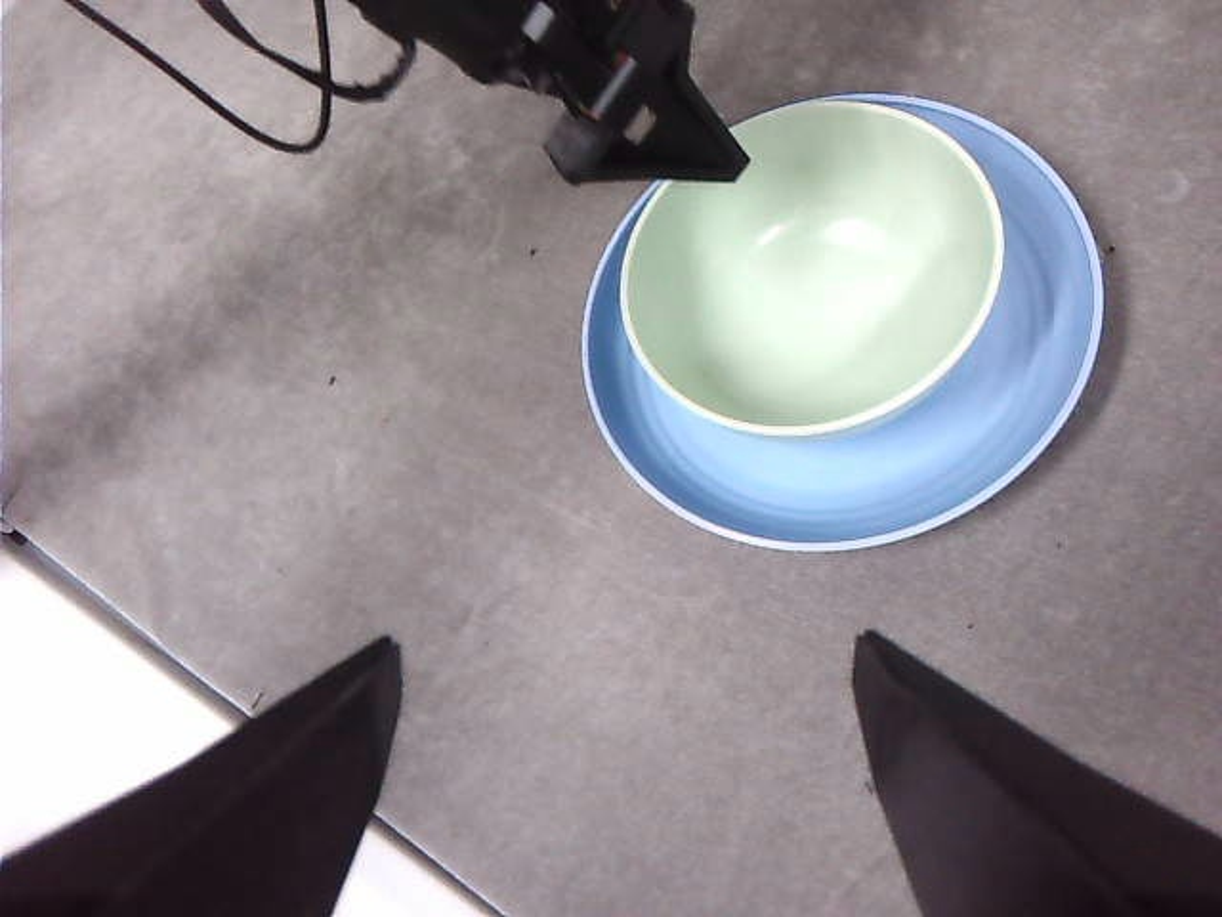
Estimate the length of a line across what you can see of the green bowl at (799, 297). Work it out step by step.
Physical size ~ 13.7 cm
Edges: (669, 390), (964, 151)
Size in pixels = sqrt((964 - 669)**2 + (390 - 151)**2) = 380 px
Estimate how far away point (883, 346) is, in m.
0.351
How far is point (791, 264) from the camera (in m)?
0.375
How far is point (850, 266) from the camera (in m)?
0.366
